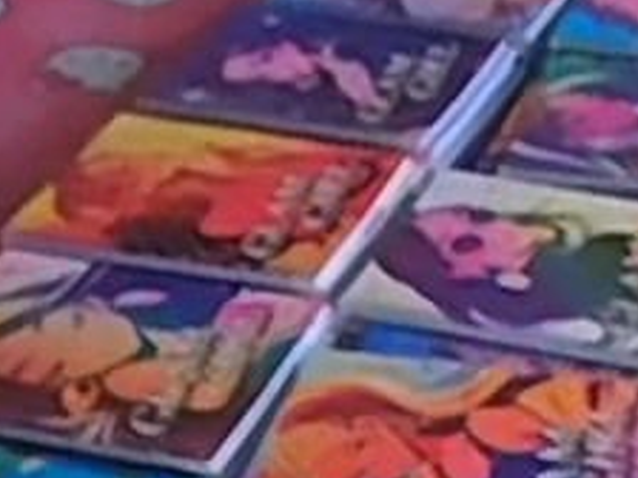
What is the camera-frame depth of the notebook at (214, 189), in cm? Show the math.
Opposite edges: (6, 239), (425, 170)
Actual span across the view ≈ 24.9 cm
Span in pixels = √((425 - 6)² + (239 - 170)²) = 425 px
Focal length ≈ 1860 px
Distance from the camera = focal length · actual span / span in pixels = 1860 · 24.9 / 425 = 109.0 cm
